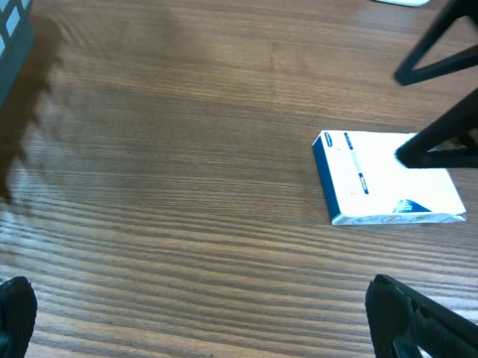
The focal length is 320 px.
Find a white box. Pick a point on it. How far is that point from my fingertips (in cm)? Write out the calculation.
Where the fingertips would meet: pixel (200, 294), depth ~ 9.5 cm
White box: pixel (377, 192), depth ~ 25.7 cm
Ahead = object depth - fingertip depth = 25.7 - 9.5 = 16.2 cm
Right of the fingertips ~ 14.0 cm
Down from the fingertips ~ -2.4 cm
Distance = sqrt(ahead**2 + right**2 + down**2) = sqrt(16.2**2 + 14.0**2 + (-2.4)**2) = 21.5 cm
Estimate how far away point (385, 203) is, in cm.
25.2
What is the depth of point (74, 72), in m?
0.316
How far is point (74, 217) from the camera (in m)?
0.247
